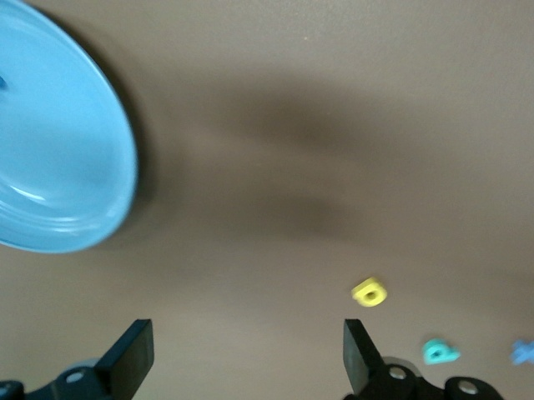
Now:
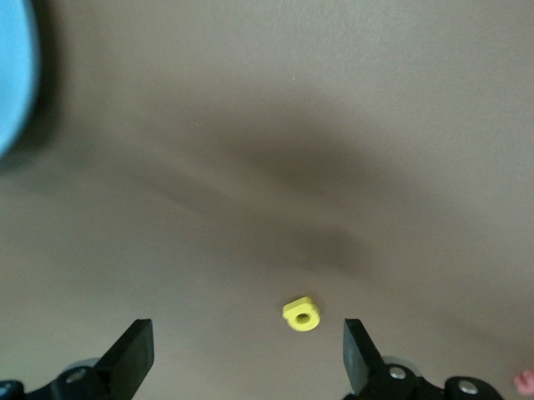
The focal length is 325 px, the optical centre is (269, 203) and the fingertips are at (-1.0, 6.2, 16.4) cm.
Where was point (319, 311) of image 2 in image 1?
[385, 287]
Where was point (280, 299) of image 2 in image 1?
[348, 284]
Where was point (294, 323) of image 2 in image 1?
[363, 301]
